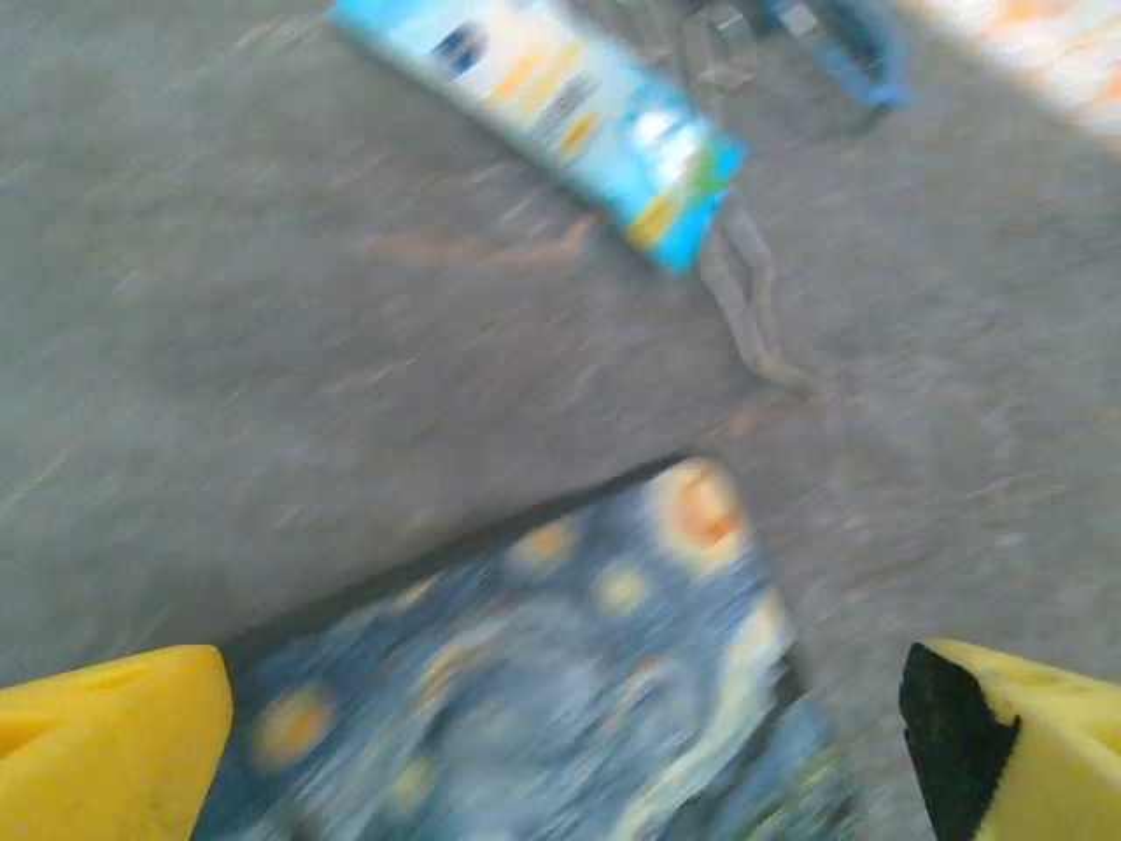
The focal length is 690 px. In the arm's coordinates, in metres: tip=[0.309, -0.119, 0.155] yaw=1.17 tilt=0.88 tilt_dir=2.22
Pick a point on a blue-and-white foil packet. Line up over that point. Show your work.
Blue-and-white foil packet: at (570, 97)
Spot straight below the gripper: (404, 656)
Error right in the picture ≈ 0.078 m
Error up in the picture ≈ 0.223 m
Picture right, in the arm's axes = (cos(yaw), sin(yaw)) = (cos(1.17), sin(1.17)) = (0.390, 0.921)
Picture up, in the arm's axes = (-sin(yaw), cos(yaw)) = (-0.921, 0.390)
Move = error right × picture right + error up × picture up = 0.078 × (0.390, 0.921) + 0.223 × (-0.921, 0.390) = (-0.175, 0.159) m
Target = tip + move = (0.309, -0.119) + (-0.175, 0.159) = (0.134, 0.040) m
Length of the move = √((-0.175)² + 0.159²) = 0.236 m
Lined up before moving (within 0.02 m)? 0.236 ≥ 0.02, so no
